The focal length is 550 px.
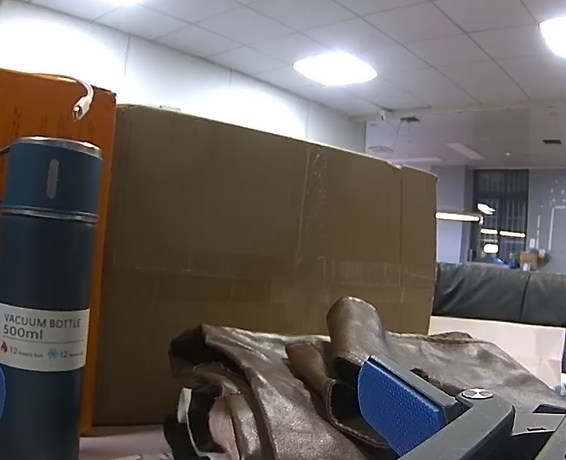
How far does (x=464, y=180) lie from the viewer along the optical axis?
612.9 cm

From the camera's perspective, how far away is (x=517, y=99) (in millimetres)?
4496

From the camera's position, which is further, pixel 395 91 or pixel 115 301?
pixel 395 91

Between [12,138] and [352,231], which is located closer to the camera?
[12,138]

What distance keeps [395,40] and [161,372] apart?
3.770 metres

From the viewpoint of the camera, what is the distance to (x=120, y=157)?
1.413ft

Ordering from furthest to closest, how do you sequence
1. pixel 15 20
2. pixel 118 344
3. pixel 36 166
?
pixel 15 20, pixel 118 344, pixel 36 166

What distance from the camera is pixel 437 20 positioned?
333.6cm

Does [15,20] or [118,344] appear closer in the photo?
[118,344]

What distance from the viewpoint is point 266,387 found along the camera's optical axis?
247 millimetres

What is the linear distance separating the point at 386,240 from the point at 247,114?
14.532 ft

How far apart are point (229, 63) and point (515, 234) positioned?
144.25 inches

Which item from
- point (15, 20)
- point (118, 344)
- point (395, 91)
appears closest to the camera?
point (118, 344)

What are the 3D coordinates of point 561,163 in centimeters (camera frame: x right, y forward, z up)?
(325.1, 571.9, 74.2)

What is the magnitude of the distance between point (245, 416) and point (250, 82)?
4863mm

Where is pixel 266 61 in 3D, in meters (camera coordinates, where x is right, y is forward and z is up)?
(-0.114, 4.497, 1.422)

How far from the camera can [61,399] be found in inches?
12.04

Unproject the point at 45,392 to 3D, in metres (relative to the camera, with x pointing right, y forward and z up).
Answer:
(-0.141, 0.299, -0.100)

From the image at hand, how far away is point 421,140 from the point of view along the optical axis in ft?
18.787

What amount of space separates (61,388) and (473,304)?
1591 millimetres

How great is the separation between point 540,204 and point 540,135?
3.353 ft

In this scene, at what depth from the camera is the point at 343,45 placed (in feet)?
13.134

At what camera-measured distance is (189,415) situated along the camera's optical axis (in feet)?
1.163
